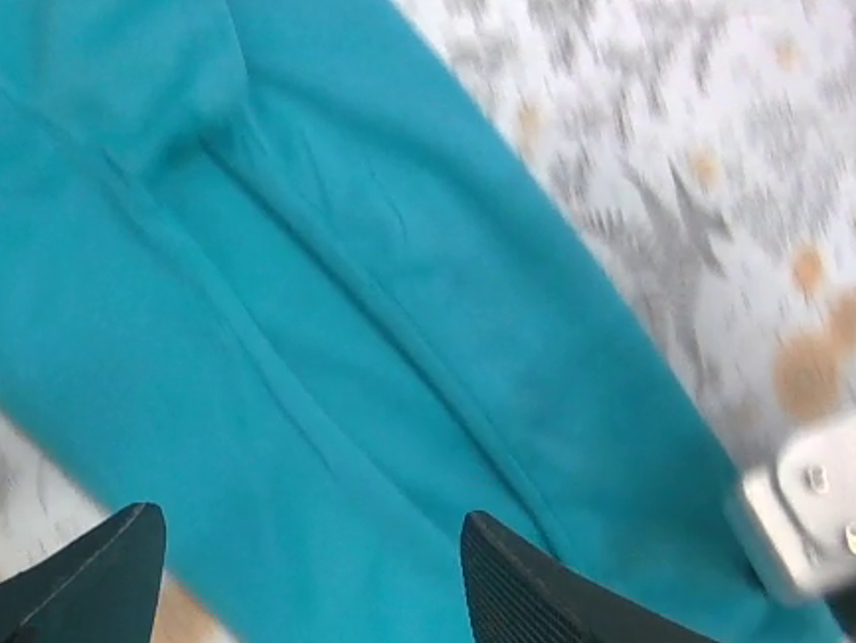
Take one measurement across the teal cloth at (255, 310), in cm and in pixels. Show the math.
True span ≈ 22.0 cm
Edge pixels: (87, 485), (463, 95)
Span in the image = √((463 − 87)² + (485 − 95)²) = 542 px
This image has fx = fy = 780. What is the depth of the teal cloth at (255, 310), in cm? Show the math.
Depth = focal length × true span ÷ span in the image = 780 × 22.0 ÷ 542 = 31.7 cm
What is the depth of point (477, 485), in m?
0.330
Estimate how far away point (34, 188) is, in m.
0.280
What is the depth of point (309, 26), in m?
0.304
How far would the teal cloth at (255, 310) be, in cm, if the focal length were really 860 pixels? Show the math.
Depth = focal length × true span ÷ span in the image = 860 × 22.0 ÷ 542 = 34.9 cm
